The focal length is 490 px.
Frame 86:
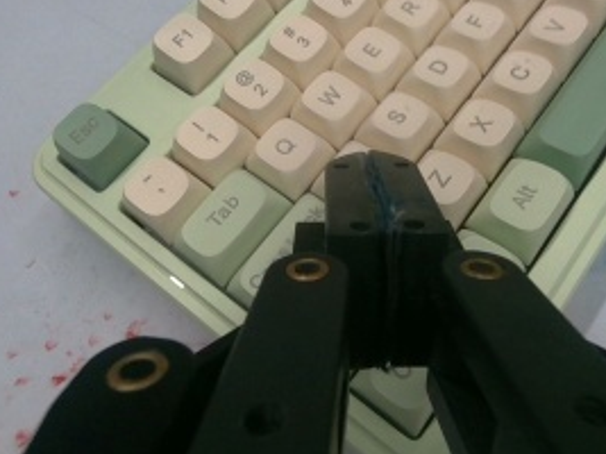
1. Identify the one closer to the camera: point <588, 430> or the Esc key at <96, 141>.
Point <588, 430>
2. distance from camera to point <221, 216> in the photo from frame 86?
123 millimetres
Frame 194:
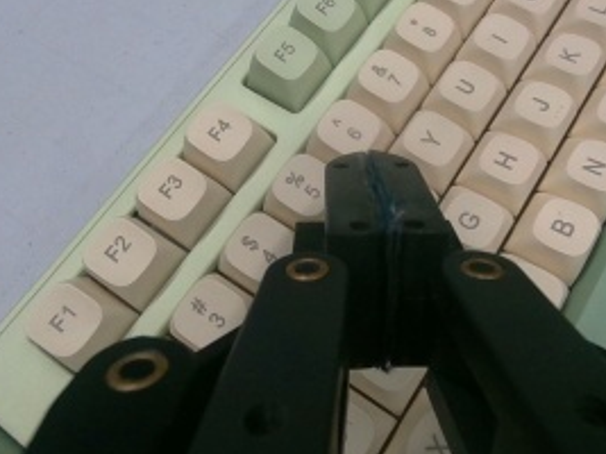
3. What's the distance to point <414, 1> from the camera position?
142 millimetres
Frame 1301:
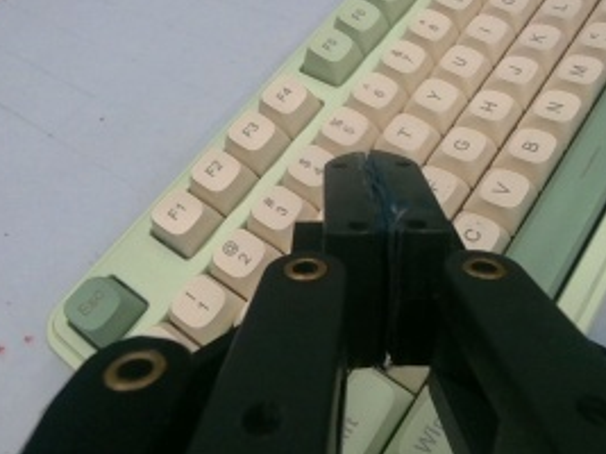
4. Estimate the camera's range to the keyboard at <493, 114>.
162 millimetres
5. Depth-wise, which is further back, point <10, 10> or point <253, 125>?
Point <10, 10>
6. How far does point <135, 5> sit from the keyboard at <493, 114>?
242 millimetres
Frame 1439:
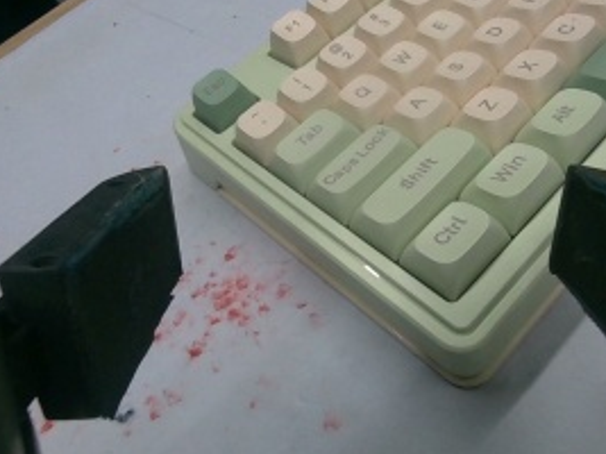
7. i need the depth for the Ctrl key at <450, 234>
117 millimetres
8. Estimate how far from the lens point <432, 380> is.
126 millimetres
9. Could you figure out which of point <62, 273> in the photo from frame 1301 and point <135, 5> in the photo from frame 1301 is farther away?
Point <135, 5> in the photo from frame 1301
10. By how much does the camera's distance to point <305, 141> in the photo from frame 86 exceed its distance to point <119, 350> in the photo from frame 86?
60 millimetres
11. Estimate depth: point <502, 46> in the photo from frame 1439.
148 millimetres
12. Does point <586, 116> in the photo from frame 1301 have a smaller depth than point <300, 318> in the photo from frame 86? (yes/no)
No
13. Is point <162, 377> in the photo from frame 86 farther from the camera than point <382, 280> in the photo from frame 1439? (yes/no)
No
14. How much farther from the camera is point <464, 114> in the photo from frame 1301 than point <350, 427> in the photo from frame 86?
60 millimetres
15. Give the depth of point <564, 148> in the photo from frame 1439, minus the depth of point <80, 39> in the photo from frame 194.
-83 millimetres
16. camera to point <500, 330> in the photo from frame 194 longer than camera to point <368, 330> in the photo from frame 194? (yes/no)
No
